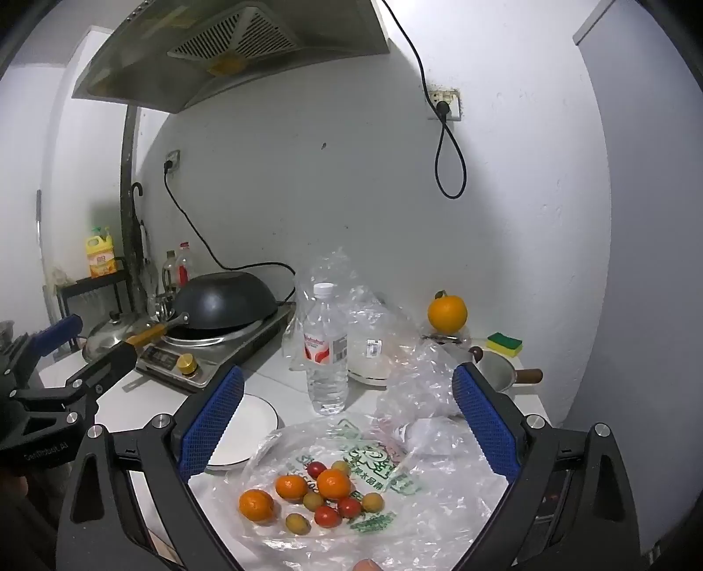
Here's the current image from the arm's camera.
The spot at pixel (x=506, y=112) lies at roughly 509 mm from the camera.
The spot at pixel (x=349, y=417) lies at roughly 372 mm from the camera.
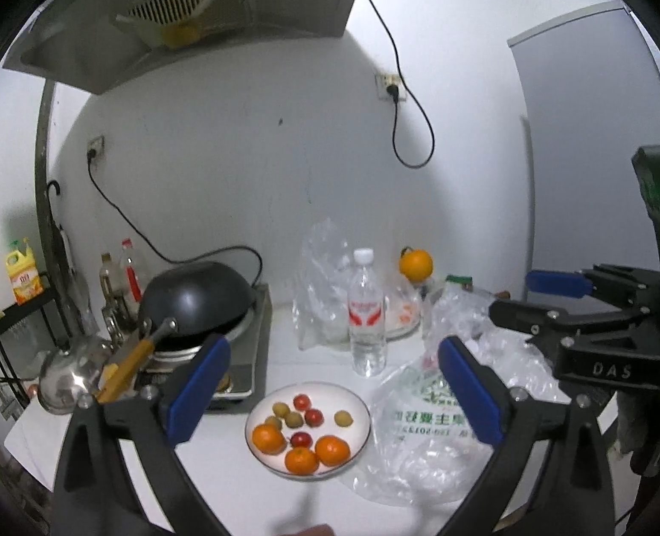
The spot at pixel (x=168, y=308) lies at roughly 442 mm from the camera.
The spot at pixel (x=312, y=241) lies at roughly 562 mm from the camera.
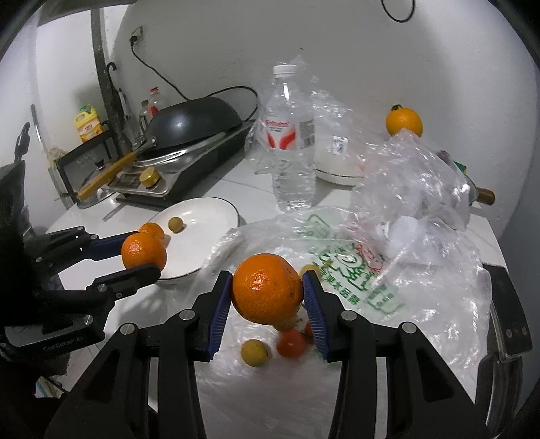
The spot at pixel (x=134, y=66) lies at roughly 632 mm from the camera.
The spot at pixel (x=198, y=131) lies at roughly 452 mm from the camera.
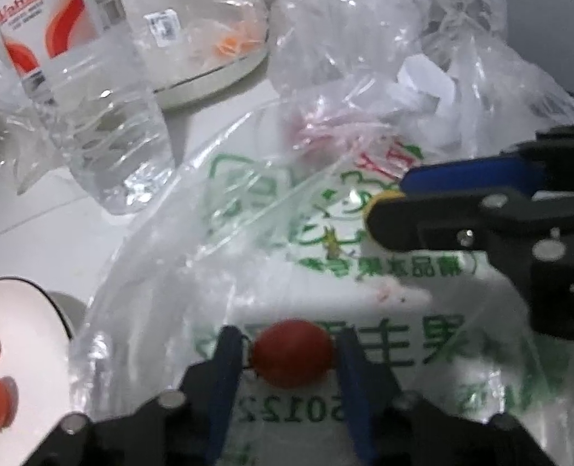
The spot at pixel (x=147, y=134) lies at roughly 176 mm from the camera.
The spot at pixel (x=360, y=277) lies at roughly 145 mm from the camera.
